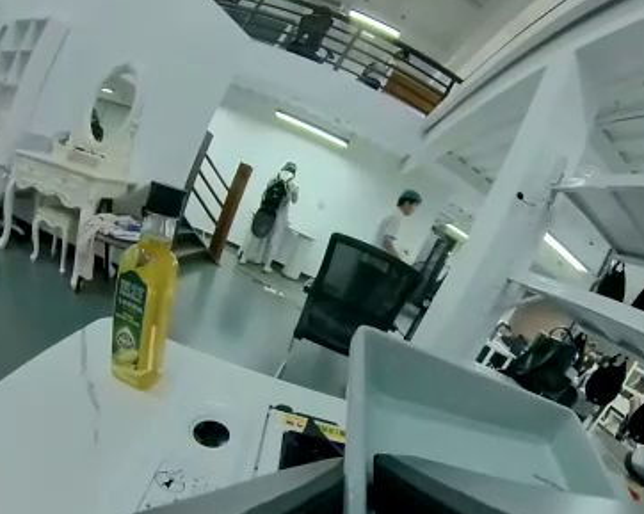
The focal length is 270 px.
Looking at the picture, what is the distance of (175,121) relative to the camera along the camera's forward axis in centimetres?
194.1

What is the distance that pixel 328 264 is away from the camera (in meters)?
1.33

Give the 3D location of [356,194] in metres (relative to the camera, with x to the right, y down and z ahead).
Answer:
(0.538, -1.007, 4.385)

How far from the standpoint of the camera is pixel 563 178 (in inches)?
35.32

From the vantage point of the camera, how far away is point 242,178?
3.30 meters

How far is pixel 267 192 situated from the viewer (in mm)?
3688

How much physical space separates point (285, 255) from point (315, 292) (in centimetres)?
285.3

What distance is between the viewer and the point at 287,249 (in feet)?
13.74

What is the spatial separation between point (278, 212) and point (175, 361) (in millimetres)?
3547

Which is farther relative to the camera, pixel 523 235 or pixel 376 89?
pixel 376 89

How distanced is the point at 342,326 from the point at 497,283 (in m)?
0.81

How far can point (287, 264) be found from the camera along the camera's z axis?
4203 millimetres

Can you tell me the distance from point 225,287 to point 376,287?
1965 millimetres

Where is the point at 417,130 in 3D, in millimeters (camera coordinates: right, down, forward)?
(1215, -1752, 3499)

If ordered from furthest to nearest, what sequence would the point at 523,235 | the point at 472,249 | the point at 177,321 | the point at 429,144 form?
the point at 429,144 > the point at 177,321 > the point at 472,249 > the point at 523,235

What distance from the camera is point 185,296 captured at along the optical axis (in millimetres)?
2272

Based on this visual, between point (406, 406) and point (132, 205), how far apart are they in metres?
2.26

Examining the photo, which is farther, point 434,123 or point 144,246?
point 434,123

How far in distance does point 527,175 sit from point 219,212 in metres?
3.39

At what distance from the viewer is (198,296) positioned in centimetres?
237.2

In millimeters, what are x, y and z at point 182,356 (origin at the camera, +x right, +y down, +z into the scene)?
(-191, 123, 328)

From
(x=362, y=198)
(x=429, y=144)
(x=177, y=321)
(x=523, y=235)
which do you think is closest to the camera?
(x=523, y=235)

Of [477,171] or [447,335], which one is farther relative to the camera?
[477,171]
